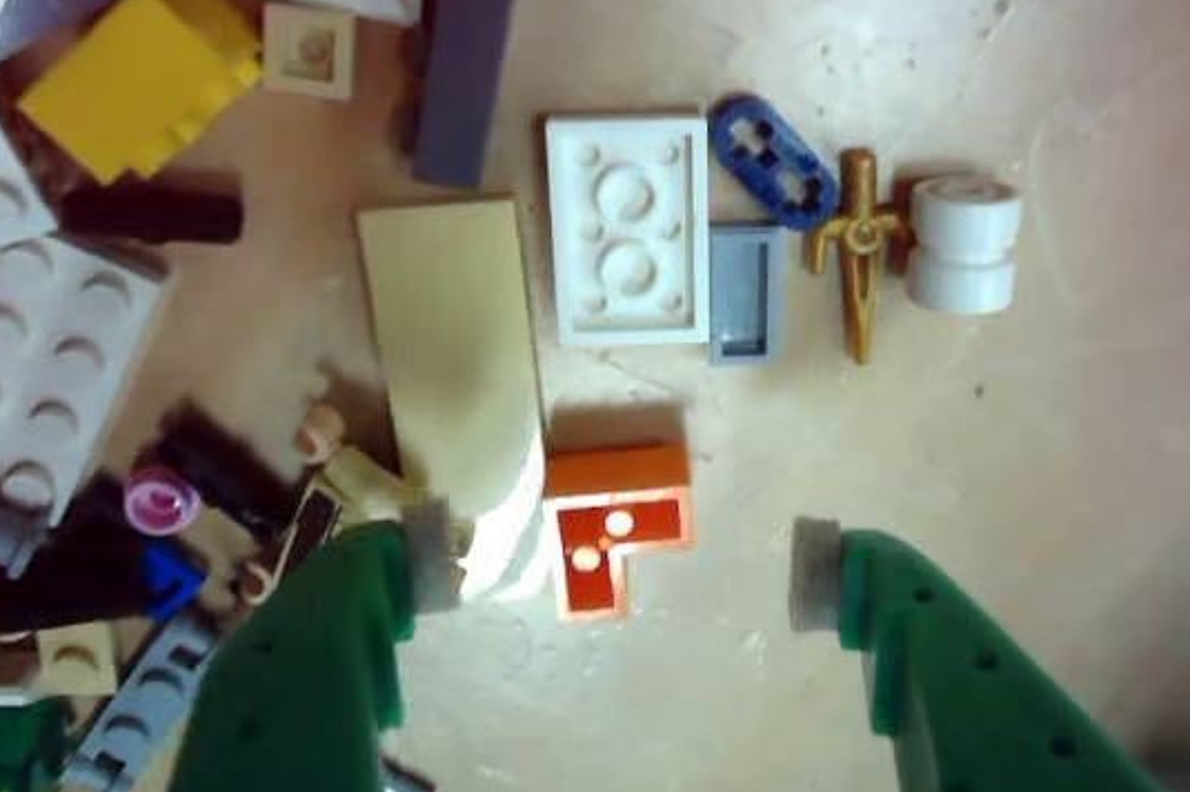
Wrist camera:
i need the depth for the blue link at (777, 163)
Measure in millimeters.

It's 152mm away.

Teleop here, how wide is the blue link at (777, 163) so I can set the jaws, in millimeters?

Something like 14mm.

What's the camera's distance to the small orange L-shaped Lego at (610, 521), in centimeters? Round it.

16cm.

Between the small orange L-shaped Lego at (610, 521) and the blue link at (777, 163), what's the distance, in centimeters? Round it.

Somewhere around 8cm.

